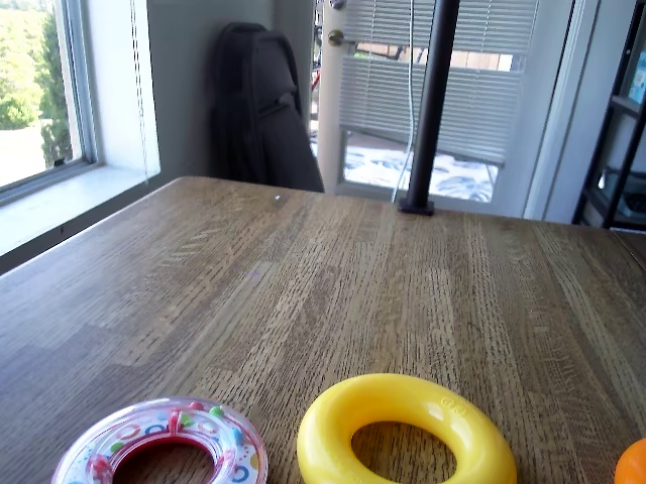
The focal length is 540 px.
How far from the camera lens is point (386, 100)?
1.608m

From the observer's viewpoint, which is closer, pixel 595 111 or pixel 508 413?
pixel 508 413

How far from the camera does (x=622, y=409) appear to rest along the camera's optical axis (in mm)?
300

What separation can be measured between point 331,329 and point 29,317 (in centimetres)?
19.7

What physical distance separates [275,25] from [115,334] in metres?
1.313

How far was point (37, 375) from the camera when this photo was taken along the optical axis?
0.297 m

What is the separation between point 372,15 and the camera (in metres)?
1.542

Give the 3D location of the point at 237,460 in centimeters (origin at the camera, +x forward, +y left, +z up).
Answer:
(22.8, 3.4, -9.8)

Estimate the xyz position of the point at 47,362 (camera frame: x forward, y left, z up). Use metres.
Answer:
(0.308, 0.154, -0.076)

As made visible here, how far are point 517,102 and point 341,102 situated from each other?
0.509 m

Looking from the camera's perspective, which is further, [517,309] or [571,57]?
[571,57]

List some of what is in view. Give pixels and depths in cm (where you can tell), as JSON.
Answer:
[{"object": "clear pink ring", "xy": [162, 449]}, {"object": "yellow ring", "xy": [404, 429]}, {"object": "black pole", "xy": [432, 101], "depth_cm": 59.3}, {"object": "orange ring", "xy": [634, 462]}]

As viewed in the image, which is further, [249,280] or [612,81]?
[612,81]

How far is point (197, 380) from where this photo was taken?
303mm

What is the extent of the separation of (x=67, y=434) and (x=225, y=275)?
0.612ft

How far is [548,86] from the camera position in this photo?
57.89 inches

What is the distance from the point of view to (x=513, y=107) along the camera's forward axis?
1522 millimetres

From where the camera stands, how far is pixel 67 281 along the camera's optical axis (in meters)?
0.399
